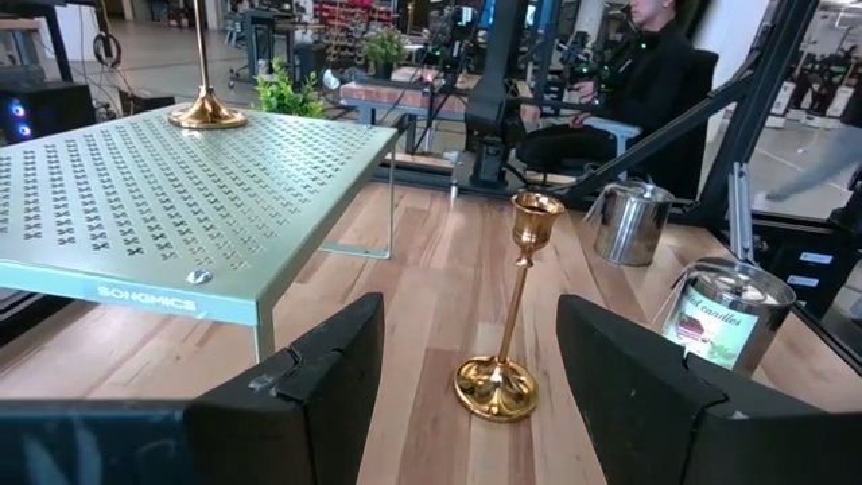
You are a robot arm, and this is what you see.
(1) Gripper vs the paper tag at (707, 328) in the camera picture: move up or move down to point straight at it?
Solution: down
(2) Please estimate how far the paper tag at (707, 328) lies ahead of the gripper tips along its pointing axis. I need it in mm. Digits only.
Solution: 218
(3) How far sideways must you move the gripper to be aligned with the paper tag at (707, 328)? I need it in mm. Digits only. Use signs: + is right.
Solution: 216
